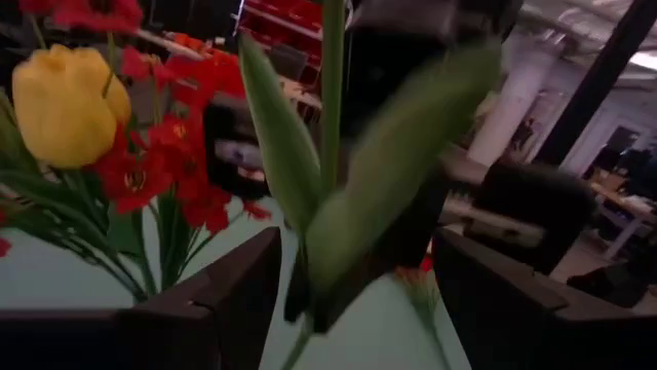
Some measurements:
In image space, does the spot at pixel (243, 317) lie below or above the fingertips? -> Below.
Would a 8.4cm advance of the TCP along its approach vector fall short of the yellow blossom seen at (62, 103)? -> No.
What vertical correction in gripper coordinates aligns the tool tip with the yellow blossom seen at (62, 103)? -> 4.3cm up.
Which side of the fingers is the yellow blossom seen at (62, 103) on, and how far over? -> 11.6cm left.
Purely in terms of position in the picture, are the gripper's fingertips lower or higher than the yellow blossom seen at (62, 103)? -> Lower.
